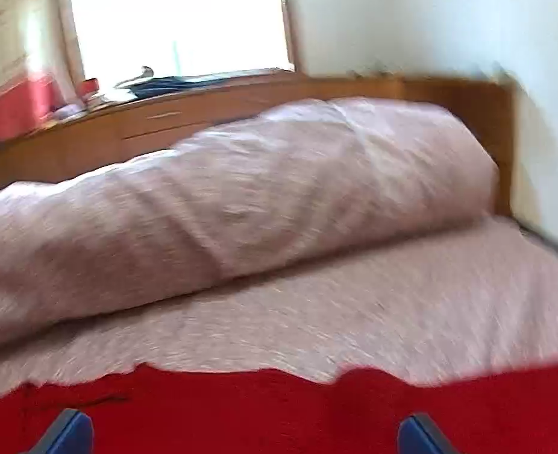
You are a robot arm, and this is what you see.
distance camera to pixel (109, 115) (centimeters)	187.4
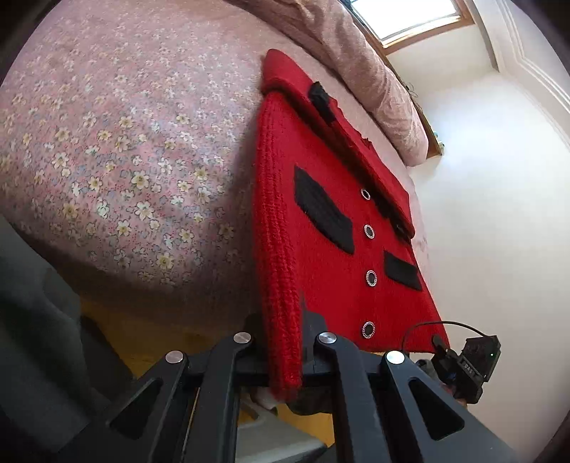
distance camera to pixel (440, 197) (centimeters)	165.7
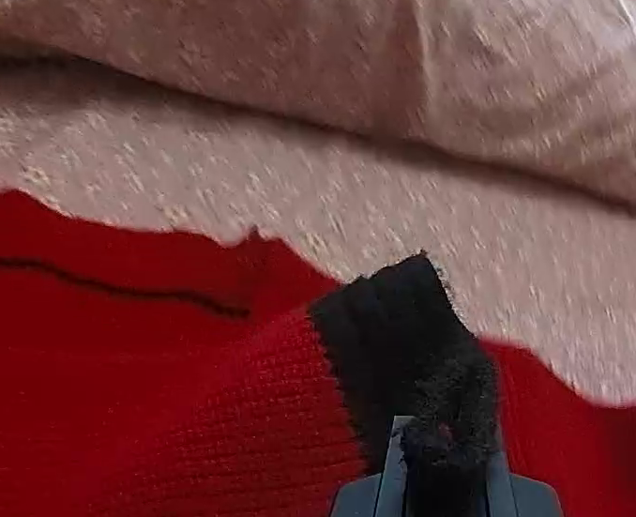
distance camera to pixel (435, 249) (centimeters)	31.5
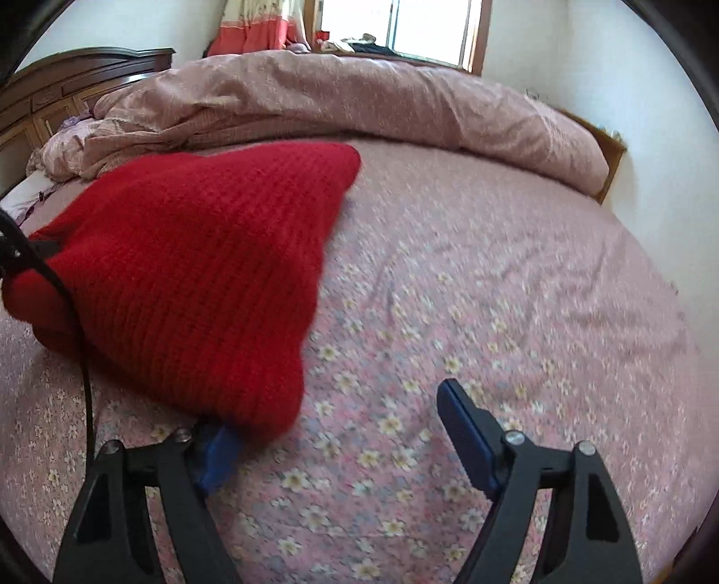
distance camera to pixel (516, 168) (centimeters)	43.4
